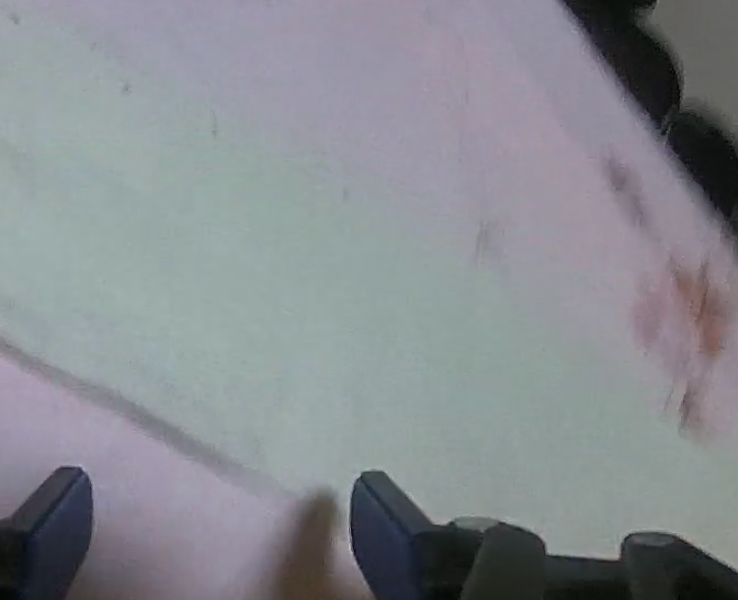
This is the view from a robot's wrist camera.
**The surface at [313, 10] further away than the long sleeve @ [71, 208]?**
Yes.

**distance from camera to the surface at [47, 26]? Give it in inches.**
6.7 inches.

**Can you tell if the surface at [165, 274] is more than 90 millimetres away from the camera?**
Yes.

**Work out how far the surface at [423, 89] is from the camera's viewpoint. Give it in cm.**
28.3 centimetres.

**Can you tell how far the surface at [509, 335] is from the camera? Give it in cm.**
24.8 centimetres.

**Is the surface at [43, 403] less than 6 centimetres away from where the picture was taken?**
No.

